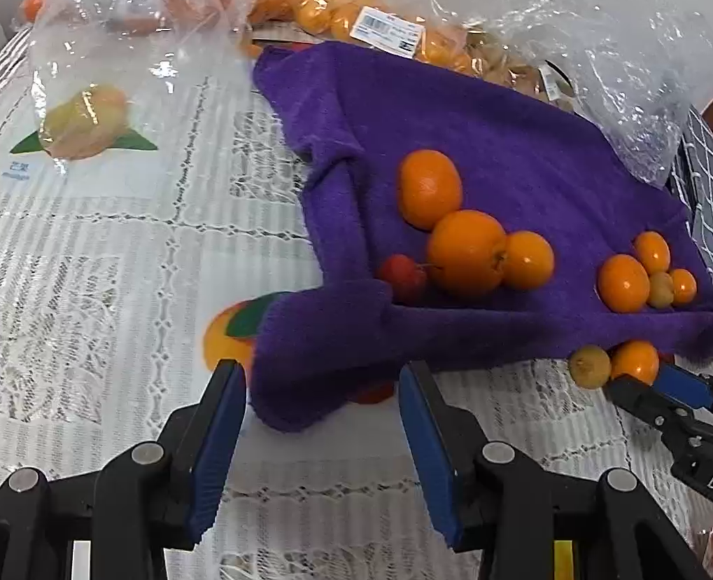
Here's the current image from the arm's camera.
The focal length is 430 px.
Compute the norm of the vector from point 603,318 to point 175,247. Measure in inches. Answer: Approximately 8.5 in.
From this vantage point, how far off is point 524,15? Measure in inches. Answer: Roughly 13.4 in from the viewpoint.
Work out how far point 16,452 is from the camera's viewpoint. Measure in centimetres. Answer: I'd say 11.5 cm.
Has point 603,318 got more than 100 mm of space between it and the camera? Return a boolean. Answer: True
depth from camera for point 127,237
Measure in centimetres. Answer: Somewhere near 17.6 cm.
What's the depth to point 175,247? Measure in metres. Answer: I'd estimate 0.183 m.
